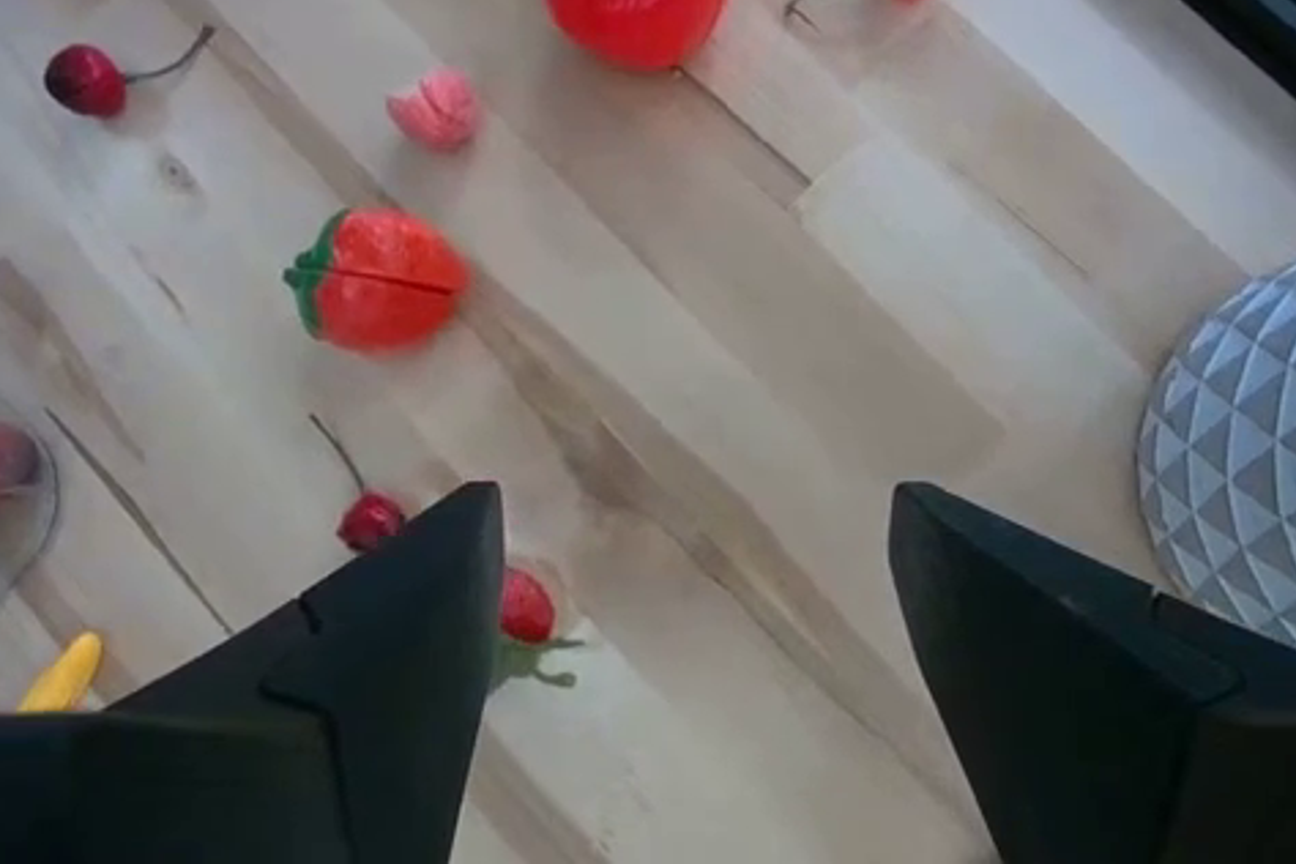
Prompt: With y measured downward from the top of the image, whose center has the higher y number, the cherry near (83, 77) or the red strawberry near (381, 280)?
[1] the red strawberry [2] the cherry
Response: [1] the red strawberry

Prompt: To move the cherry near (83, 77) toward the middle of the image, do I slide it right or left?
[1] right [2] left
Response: [1] right

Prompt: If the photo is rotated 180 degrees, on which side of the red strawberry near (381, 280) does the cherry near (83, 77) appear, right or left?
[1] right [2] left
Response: [1] right

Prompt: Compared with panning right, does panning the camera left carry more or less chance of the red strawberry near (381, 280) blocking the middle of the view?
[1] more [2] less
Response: [1] more

